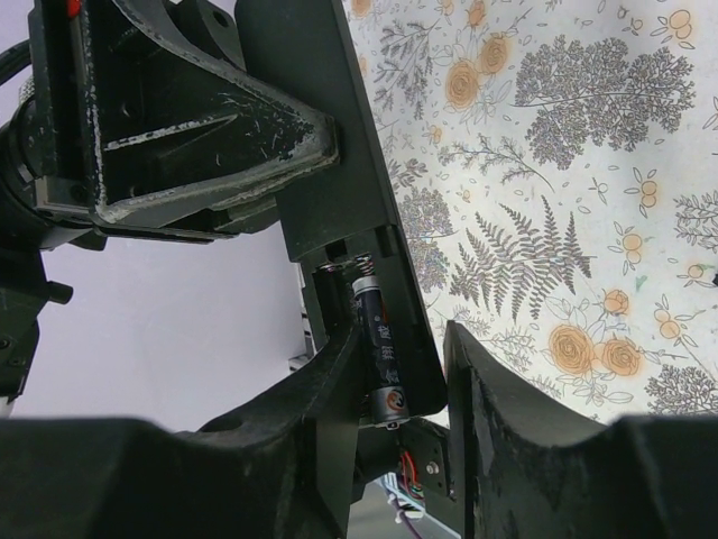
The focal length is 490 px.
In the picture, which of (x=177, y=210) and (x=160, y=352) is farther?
(x=160, y=352)

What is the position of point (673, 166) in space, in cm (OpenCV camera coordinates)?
(19.1, -6.2, 27.5)

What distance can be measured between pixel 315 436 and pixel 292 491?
11mm

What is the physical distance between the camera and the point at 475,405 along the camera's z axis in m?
0.09

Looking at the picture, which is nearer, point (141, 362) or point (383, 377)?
point (383, 377)

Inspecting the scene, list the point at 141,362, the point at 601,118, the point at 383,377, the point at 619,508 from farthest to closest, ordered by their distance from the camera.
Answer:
the point at 141,362 > the point at 601,118 > the point at 383,377 > the point at 619,508

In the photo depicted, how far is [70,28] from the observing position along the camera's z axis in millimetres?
185

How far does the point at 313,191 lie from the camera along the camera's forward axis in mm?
152

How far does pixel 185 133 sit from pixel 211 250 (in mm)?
648

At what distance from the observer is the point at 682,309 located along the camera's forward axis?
28.3 centimetres

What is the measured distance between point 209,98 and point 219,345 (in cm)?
68.3

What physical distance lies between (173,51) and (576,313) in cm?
30.9

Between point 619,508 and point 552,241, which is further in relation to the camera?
point 552,241

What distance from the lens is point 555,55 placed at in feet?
1.08

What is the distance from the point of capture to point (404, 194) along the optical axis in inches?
19.85

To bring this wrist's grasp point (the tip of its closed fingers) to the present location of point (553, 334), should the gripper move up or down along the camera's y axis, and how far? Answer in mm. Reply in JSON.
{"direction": "down", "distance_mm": 31}

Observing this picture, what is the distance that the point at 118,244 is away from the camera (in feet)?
2.36

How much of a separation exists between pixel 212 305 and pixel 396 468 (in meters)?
0.39

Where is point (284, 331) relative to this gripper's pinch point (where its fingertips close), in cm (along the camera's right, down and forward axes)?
(-14.1, 8.8, 71.1)

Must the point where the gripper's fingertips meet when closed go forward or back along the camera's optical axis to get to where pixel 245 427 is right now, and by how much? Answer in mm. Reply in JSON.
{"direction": "back", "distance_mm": 76}

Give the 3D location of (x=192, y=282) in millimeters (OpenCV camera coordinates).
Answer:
(-253, 20, 775)

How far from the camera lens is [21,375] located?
268 mm

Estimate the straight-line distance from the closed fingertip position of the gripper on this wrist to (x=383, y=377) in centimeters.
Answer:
1.7

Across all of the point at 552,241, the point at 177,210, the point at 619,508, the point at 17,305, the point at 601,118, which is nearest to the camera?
the point at 619,508

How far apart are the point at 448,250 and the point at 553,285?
121 millimetres

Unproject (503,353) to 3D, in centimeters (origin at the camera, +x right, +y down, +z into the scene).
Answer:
(12.9, 7.5, 42.2)

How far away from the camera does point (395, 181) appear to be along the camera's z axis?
0.51 m
